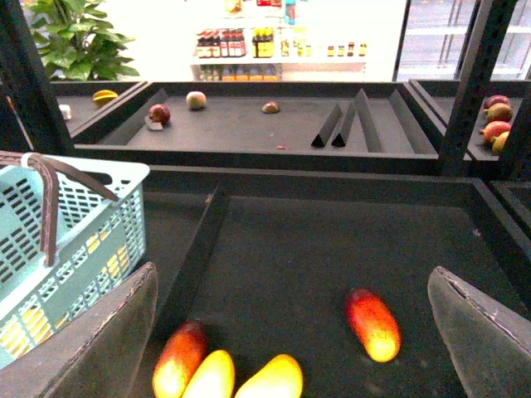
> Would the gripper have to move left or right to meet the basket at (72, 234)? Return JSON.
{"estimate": "left"}
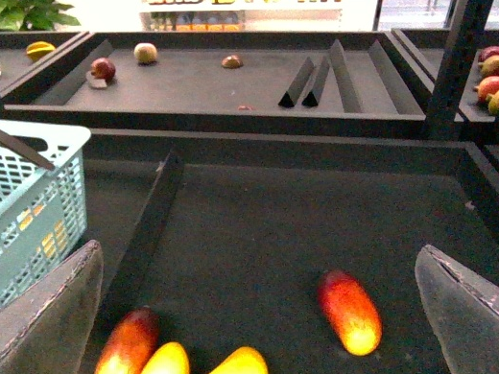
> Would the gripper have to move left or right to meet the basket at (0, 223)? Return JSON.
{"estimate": "left"}
